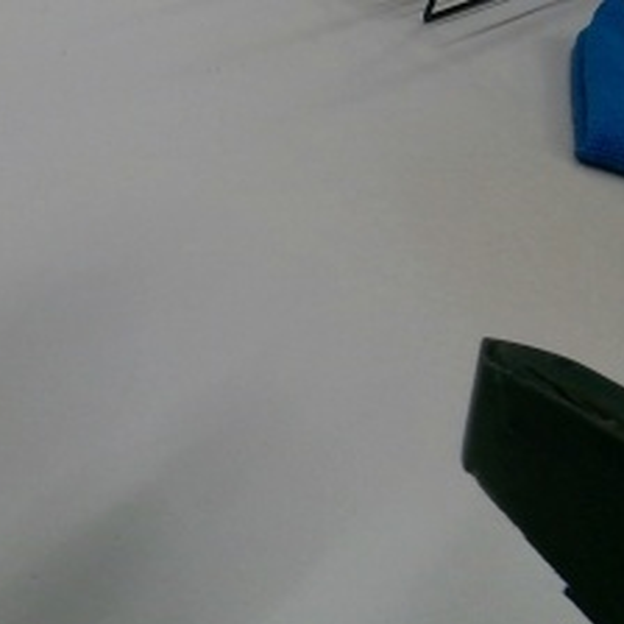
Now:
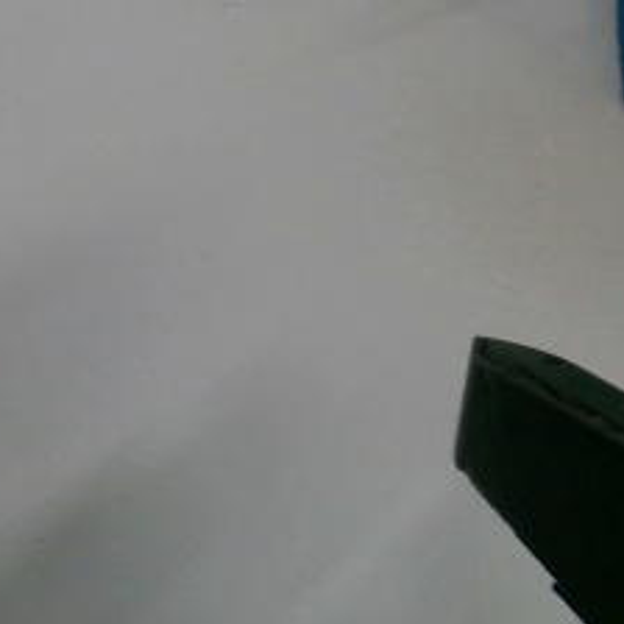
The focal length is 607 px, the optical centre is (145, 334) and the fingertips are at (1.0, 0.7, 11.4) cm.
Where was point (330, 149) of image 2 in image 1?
[306, 200]
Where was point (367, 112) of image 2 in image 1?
[342, 167]
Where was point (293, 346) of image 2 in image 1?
[270, 379]
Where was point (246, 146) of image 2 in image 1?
[227, 195]
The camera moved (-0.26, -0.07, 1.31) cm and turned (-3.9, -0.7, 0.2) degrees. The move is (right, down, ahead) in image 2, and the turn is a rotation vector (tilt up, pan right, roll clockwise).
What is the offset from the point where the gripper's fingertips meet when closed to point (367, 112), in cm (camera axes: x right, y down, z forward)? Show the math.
In image 1: (342, 167)
Lens distortion: small, but the shift is too small to rely on once the turn is undone
Estimated depth ≈ 24.2 cm
Right of the camera ≈ 8.9 cm
Down from the camera ≈ -9.0 cm
Offset = (right, down, depth) − fingertips = (8.9, -9.0, 24.2) − (1.0, 0.7, 11.4) = (7.9, -9.7, 12.8) cm
Between the fingers? no
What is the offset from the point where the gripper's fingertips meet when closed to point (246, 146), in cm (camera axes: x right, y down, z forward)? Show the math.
In image 1: (227, 195)
Lens distortion: small, but the shift is too small to rely on once the turn is undone
Estimated depth ≈ 22.3 cm
Right of the camera = (x − centre x) × depth / focal length = (246 − 145) × 22.3 / 607 = 3.7 cm
Down from the camera = (y − centre y) × depth / focal length = (146 − 334) × 22.3 / 607 = -6.9 cm
Offset = (right, down, depth) − fingertips = (3.7, -6.9, 22.3) − (1.0, 0.7, 11.4) = (2.7, -7.6, 10.9) cm
Between the fingers? no
